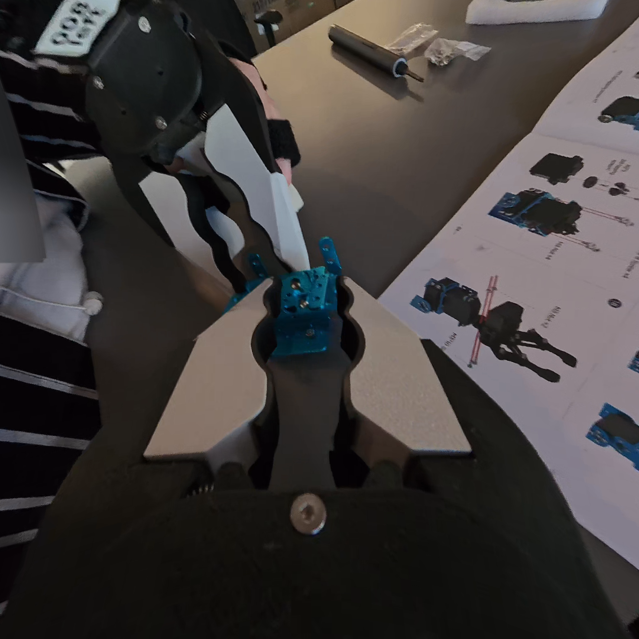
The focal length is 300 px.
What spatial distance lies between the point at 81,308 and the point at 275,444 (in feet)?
0.600

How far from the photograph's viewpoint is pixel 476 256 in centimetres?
18.1

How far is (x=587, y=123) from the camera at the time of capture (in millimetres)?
201

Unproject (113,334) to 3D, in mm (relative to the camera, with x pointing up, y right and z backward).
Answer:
(-10, -153, -219)

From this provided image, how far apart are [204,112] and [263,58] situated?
353 millimetres

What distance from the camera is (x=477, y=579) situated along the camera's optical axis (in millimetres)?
45

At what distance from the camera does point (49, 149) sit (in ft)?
0.816

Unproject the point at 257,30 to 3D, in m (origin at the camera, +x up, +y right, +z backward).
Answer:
(2.077, -0.449, -2.028)

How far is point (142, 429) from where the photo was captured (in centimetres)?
6.8

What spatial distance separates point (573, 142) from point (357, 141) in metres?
0.156

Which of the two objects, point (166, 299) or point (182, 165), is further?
point (166, 299)

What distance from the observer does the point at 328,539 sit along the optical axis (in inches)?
1.93

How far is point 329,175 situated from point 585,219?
17.6cm

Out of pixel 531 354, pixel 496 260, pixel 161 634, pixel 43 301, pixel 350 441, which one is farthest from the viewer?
pixel 43 301

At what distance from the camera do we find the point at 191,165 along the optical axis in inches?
7.13

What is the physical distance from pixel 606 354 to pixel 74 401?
1.008 feet

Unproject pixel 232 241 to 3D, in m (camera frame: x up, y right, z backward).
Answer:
(0.056, -0.061, -0.206)

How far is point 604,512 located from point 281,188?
19.4cm

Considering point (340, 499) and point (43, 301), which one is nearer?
point (340, 499)

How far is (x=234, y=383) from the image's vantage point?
7.9cm

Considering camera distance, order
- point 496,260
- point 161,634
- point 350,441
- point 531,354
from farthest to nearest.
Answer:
point 496,260 → point 531,354 → point 350,441 → point 161,634

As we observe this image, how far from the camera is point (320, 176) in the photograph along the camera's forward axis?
0.250 meters
